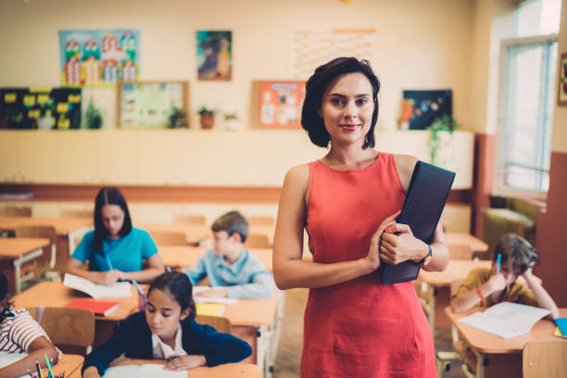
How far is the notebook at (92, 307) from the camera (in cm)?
256.6
